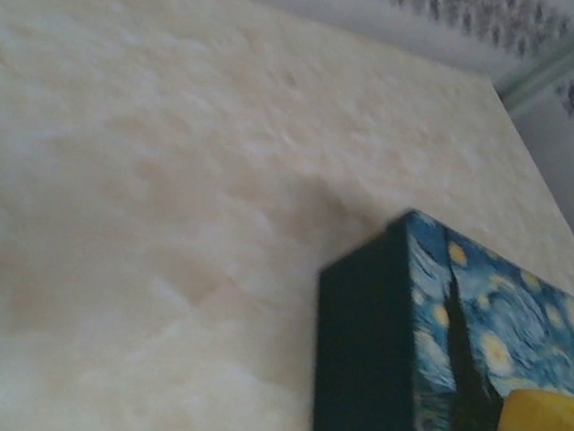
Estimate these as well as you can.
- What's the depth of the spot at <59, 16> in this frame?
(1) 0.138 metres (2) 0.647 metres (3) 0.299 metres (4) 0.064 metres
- 3
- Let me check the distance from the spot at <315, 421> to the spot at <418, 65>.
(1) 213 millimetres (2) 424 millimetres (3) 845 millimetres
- 2
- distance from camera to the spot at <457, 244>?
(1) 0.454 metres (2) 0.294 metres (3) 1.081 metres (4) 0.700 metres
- 2
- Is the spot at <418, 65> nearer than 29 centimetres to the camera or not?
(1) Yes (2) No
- 2
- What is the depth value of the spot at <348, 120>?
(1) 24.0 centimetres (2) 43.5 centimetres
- 2
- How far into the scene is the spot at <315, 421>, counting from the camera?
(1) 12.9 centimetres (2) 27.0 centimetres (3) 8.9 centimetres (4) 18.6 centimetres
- 2
